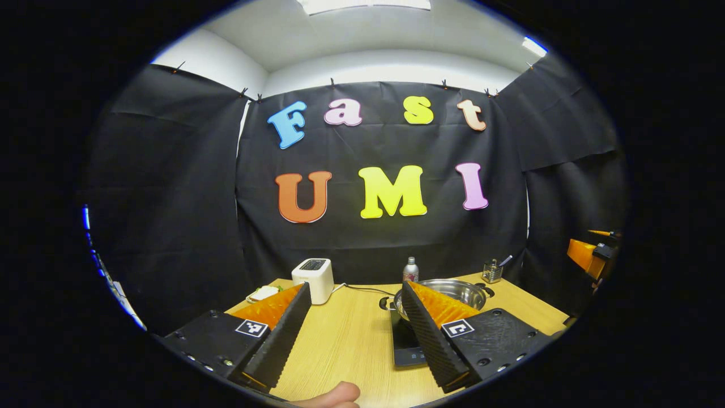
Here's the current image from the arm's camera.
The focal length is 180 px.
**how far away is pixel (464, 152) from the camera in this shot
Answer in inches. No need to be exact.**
38 in

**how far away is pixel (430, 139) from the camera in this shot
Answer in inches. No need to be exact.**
40 in

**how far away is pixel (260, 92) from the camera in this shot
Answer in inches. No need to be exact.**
43 in

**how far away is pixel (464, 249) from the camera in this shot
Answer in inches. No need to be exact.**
35 in

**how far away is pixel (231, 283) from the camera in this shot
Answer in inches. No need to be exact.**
29 in

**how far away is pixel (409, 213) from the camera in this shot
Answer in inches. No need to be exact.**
37 in

